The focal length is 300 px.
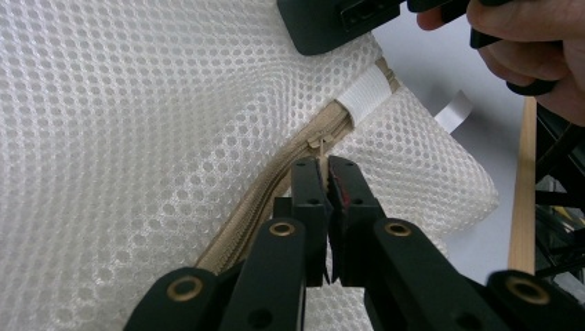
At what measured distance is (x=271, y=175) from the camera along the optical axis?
124 mm

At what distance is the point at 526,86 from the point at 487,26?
53mm

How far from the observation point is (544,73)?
0.443ft

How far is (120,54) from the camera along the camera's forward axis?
0.14m

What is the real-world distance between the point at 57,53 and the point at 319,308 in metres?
0.15

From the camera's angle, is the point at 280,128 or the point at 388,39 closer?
the point at 280,128

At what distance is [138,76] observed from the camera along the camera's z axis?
0.450 ft

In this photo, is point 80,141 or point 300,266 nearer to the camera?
point 300,266

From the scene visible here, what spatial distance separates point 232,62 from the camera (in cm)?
15.2

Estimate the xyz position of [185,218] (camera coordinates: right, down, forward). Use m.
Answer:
(-0.036, 0.018, 0.102)

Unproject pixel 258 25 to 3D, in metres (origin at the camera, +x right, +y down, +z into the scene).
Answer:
(-0.018, -0.073, 0.156)

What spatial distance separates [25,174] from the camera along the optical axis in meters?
0.11

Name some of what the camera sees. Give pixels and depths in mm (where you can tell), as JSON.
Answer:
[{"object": "tan woven zipper", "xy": [276, 186], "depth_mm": 124}, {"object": "mesh bag", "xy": [137, 124]}]

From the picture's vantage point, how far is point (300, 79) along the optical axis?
15.8 centimetres

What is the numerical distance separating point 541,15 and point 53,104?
19.3 cm

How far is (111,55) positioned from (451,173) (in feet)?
0.59

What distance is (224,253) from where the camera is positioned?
99 mm
